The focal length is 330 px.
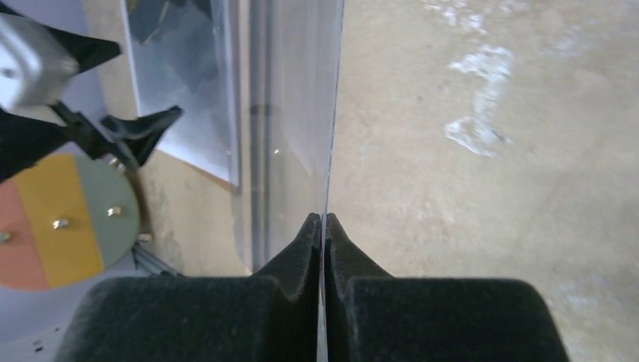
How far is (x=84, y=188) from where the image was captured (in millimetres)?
565

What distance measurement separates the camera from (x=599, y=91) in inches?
5.78

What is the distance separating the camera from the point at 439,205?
215mm

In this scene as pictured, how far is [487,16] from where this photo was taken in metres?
0.17

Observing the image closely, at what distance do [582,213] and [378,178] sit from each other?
12.2cm

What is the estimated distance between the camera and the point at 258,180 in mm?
352

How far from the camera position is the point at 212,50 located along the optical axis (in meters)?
0.35

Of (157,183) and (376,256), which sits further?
(157,183)

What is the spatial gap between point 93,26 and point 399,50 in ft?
2.23

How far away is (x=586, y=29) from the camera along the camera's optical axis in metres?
0.14

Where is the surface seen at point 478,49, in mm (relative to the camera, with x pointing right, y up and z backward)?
(84, 75, -177)

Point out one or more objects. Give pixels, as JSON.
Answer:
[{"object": "thin clear pane", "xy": [293, 113]}]

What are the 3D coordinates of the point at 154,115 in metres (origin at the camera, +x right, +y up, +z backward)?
(-0.168, 0.071, -0.320)

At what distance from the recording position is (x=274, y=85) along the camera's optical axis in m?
0.30

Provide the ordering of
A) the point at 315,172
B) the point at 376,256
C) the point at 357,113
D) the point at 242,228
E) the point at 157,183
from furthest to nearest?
the point at 157,183
the point at 242,228
the point at 315,172
the point at 376,256
the point at 357,113

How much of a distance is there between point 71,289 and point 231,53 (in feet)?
2.29

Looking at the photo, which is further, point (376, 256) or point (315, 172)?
point (315, 172)

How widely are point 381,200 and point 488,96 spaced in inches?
4.01
